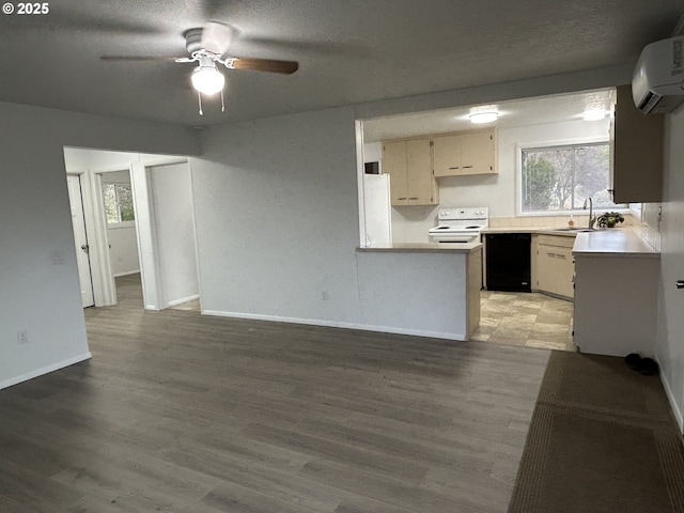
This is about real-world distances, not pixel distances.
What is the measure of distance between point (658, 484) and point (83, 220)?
7.00m

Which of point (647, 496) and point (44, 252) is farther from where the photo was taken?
point (44, 252)

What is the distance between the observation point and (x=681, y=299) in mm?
2621

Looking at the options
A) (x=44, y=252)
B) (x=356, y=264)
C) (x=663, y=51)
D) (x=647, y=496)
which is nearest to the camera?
(x=647, y=496)

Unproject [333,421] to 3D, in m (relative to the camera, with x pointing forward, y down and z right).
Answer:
(2.84, 1.04, -0.05)

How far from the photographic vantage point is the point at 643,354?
11.8ft

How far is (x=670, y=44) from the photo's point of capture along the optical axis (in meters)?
2.46

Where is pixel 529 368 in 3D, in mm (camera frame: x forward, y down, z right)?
(3535, 872, 1465)

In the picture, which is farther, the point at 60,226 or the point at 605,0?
the point at 60,226

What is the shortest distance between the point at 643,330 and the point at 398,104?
289 cm

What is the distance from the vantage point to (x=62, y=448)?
2672mm

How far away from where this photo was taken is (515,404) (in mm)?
2945

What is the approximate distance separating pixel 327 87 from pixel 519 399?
9.24 ft

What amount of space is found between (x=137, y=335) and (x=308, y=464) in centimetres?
339

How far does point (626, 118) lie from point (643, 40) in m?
0.65

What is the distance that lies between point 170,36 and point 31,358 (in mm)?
3051

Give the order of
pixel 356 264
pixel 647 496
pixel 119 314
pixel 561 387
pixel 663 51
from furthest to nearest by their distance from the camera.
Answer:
1. pixel 119 314
2. pixel 356 264
3. pixel 561 387
4. pixel 663 51
5. pixel 647 496

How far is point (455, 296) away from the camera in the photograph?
14.1 feet

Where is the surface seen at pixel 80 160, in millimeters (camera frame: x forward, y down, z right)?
(6375, -1347, -3681)

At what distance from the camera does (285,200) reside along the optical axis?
509 centimetres

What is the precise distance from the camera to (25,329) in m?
3.85

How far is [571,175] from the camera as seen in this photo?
6348 millimetres
